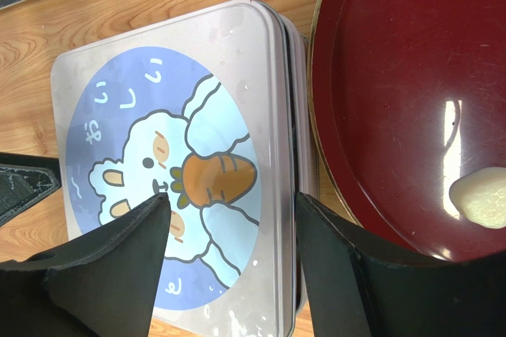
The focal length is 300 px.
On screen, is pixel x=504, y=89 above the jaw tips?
Yes.
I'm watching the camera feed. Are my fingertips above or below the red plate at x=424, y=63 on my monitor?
In the photo, the fingertips are below the red plate at x=424, y=63.
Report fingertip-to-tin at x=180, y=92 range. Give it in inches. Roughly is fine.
I'd put it at 3 inches.
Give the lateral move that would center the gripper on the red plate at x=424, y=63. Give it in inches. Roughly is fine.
4 inches right, roughly.
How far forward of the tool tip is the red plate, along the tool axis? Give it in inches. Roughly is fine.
Around 3 inches forward.
